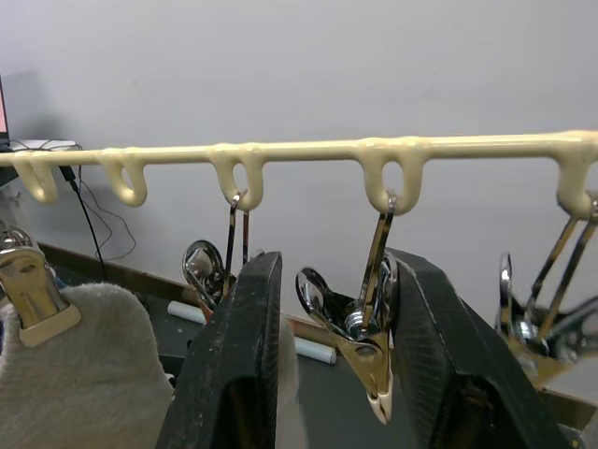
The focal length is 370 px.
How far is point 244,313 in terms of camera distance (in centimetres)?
7.0

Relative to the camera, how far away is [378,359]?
0.104 metres

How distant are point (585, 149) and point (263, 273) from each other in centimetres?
7.4

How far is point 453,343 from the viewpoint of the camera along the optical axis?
64 mm

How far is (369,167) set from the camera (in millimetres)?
89

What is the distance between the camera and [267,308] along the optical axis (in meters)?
0.071

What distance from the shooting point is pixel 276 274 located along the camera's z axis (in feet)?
0.278

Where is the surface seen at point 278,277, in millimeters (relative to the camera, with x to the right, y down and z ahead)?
(-5, 13, 87)

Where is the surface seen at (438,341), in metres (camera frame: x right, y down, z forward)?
(0.025, 0.021, 0.066)

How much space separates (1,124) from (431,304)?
1163 millimetres

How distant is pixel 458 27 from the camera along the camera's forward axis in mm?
668

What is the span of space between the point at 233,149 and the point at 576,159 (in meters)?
0.080

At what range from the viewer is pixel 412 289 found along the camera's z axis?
8.1 centimetres

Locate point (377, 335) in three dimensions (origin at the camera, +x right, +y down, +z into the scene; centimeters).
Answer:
(2.1, 3.0, 9.7)

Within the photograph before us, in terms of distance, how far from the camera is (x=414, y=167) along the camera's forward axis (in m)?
0.088

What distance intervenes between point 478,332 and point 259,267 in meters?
0.047
